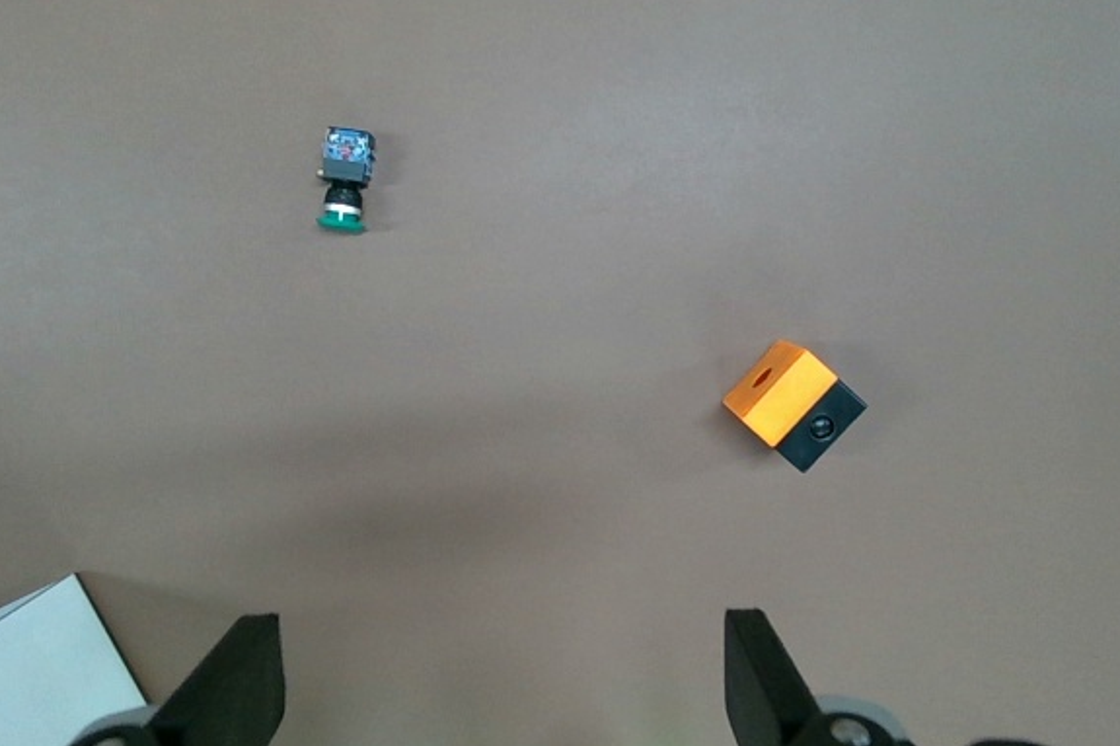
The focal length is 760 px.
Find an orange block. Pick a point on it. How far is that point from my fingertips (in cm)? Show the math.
Where the fingertips would meet: pixel (503, 624), depth ≈ 16.4 cm
Orange block: pixel (789, 376), depth ≈ 56.1 cm
Ahead = object depth - fingertip depth = 56.1 - 16.4 = 39.7 cm
Right of the fingertips ≈ 18.7 cm
Down from the fingertips ≈ -4.0 cm
Total distance = √(ahead² + right² + down²) = √(39.7² + 18.7² + (-4.0)²) = 44.1 cm
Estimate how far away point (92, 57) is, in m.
0.611
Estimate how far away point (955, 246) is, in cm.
62.2
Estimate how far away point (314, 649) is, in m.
0.676
